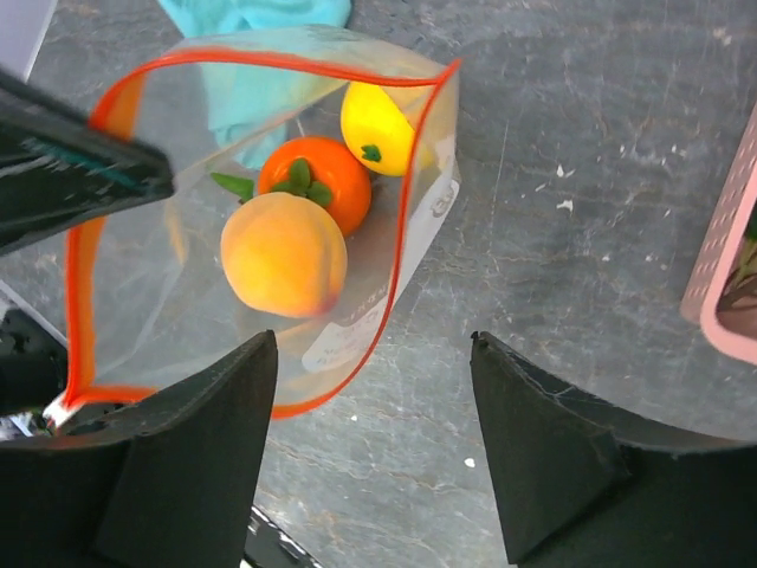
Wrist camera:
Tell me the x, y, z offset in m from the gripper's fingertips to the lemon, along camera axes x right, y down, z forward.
(0.001, -0.118, 0.152)
